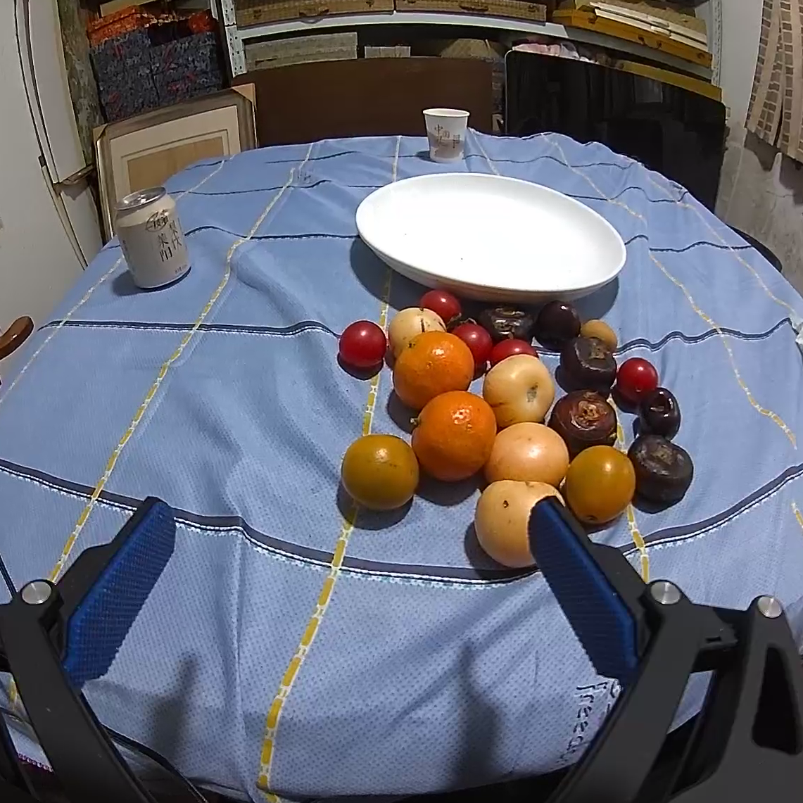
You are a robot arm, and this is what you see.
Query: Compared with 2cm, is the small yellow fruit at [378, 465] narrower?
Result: no
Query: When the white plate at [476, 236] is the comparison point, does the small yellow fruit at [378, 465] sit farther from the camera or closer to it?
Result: closer
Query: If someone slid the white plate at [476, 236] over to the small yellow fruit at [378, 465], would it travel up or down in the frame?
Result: down
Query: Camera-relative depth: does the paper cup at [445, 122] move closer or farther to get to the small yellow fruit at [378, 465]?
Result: closer
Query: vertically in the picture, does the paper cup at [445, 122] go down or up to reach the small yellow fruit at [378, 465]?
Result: down
